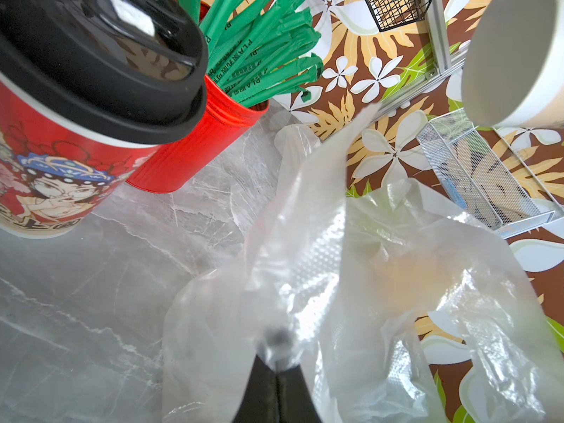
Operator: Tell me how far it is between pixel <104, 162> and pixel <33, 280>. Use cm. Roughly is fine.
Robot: Approximately 14 cm
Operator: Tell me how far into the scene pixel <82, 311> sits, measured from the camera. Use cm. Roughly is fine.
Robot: Approximately 18 cm
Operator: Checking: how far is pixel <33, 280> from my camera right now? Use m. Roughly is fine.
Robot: Approximately 0.17 m
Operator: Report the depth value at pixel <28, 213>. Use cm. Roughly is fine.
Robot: Approximately 14 cm
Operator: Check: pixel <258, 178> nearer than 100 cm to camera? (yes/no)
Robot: Yes
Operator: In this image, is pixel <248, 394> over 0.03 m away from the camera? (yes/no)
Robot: Yes
